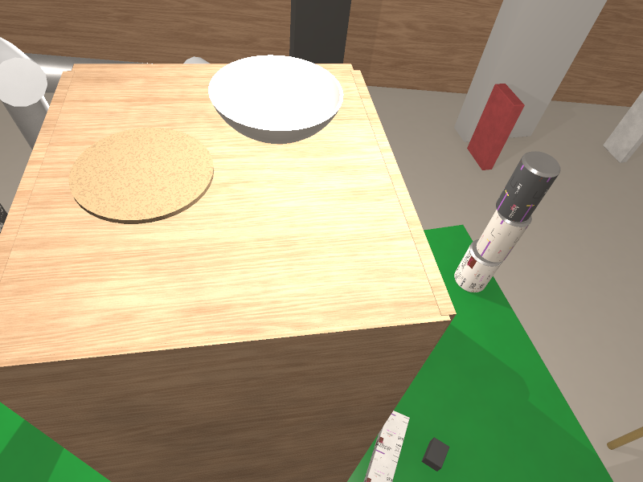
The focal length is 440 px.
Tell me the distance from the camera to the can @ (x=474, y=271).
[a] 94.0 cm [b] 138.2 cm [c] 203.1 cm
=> a
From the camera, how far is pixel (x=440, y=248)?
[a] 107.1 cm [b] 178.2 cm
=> a
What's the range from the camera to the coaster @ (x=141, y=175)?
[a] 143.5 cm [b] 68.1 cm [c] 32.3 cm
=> c
